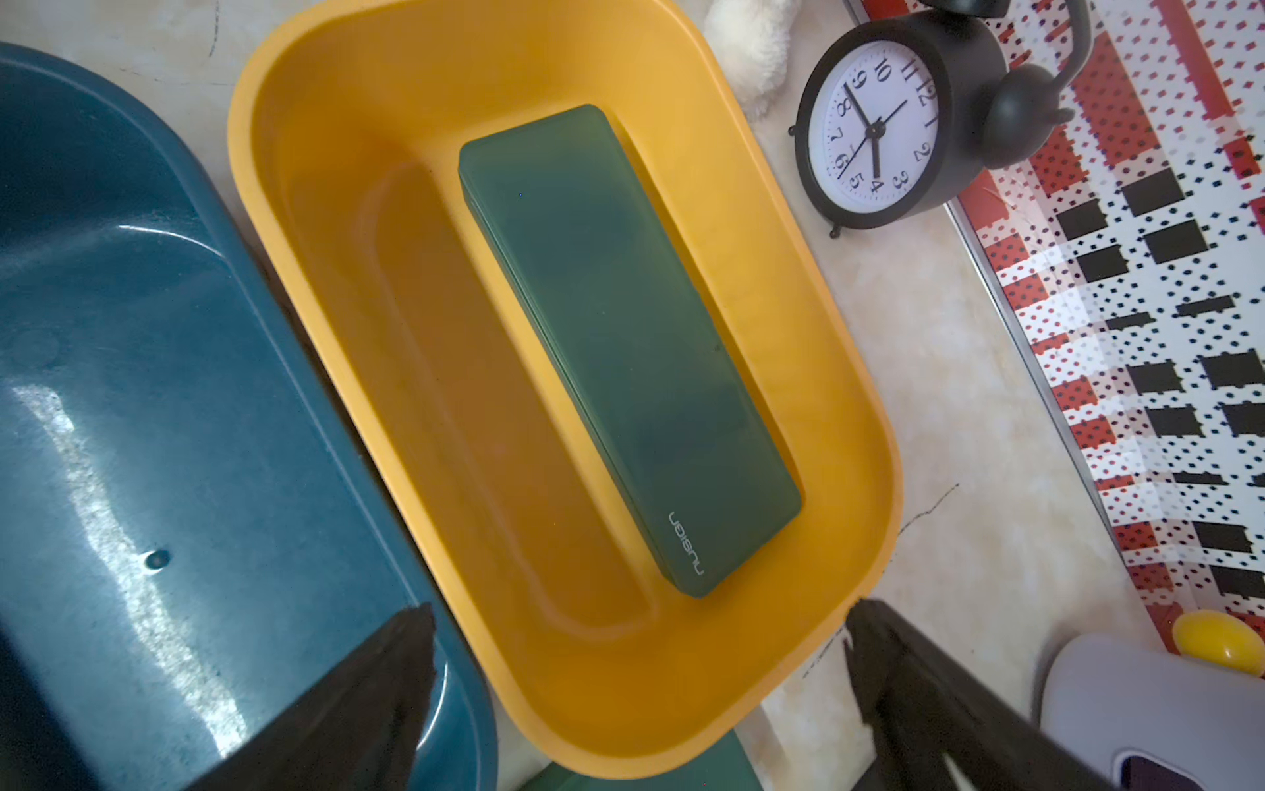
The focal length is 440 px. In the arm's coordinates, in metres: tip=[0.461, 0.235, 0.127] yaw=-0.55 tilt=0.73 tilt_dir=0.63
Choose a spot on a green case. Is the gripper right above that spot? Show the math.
Green case: at (555, 196)
Going straight down, the gripper lands at: (561, 563)
Gap right in the picture ~ -0.013 m
Gap up in the picture ~ 0.142 m
Picture right, in the arm's axes = (cos(yaw), sin(yaw)) = (cos(-0.55), sin(-0.55)) = (0.853, -0.523)
Picture up, in the arm's axes = (-sin(yaw), cos(yaw)) = (0.523, 0.853)
Move = gap right * picture right + gap up * picture up = -0.013 * (0.853, -0.523) + 0.142 * (0.523, 0.853) = (0.063, 0.128) m
New position = tip + move = (0.461, 0.235) + (0.063, 0.128) = (0.524, 0.363) m
Distance to move = sqrt(0.063**2 + 0.128**2) = 0.143 m
Lined up (within 0.02 m)? 0.143 >= 0.02, so no
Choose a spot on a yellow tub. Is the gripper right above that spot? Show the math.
Yellow tub: at (626, 668)
Going straight down, the gripper lands at: (561, 563)
Gap right in the picture ~ 0.021 m
Gap up in the picture ~ -0.033 m
Picture right, in the arm's axes = (cos(yaw), sin(yaw)) = (cos(-0.55), sin(-0.55)) = (0.853, -0.523)
Picture up, in the arm's axes = (-sin(yaw), cos(yaw)) = (0.523, 0.853)
Move = gap right * picture right + gap up * picture up = 0.021 * (0.853, -0.523) + (-0.033) * (0.523, 0.853) = (0.001, -0.039) m
New position = tip + move = (0.461, 0.235) + (0.001, -0.039) = (0.462, 0.196) m
Distance to move = sqrt(0.001**2 + (-0.039)**2) = 0.039 m
Lined up (within 0.02 m)? 0.039 >= 0.02, so no
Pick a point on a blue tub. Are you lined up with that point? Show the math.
Blue tub: at (208, 556)
Going straight down, the gripper lands at: (561, 563)
Gap right in the picture ~ -0.125 m
Gap up in the picture ~ 0.005 m
Picture right, in the arm's axes = (cos(yaw), sin(yaw)) = (cos(-0.55), sin(-0.55)) = (0.853, -0.523)
Picture up, in the arm's axes = (-sin(yaw), cos(yaw)) = (0.523, 0.853)
Move = gap right * picture right + gap up * picture up = -0.125 * (0.853, -0.523) + 0.005 * (0.523, 0.853) = (-0.104, 0.070) m
New position = tip + move = (0.461, 0.235) + (-0.104, 0.070) = (0.357, 0.305) m
Distance to move = sqrt((-0.104)**2 + 0.070**2) = 0.125 m
Lined up (within 0.02 m)? 0.125 >= 0.02, so no
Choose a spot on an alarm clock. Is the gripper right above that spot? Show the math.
Alarm clock: at (916, 108)
Going straight down, the gripper lands at: (561, 563)
Gap right in the picture ~ 0.143 m
Gap up in the picture ~ 0.191 m
Picture right, in the arm's axes = (cos(yaw), sin(yaw)) = (cos(-0.55), sin(-0.55)) = (0.853, -0.523)
Picture up, in the arm's axes = (-sin(yaw), cos(yaw)) = (0.523, 0.853)
Move = gap right * picture right + gap up * picture up = 0.143 * (0.853, -0.523) + 0.191 * (0.523, 0.853) = (0.222, 0.088) m
New position = tip + move = (0.461, 0.235) + (0.222, 0.088) = (0.683, 0.323) m
Distance to move = sqrt(0.222**2 + 0.088**2) = 0.239 m
Lined up (within 0.02 m)? 0.239 >= 0.02, so no
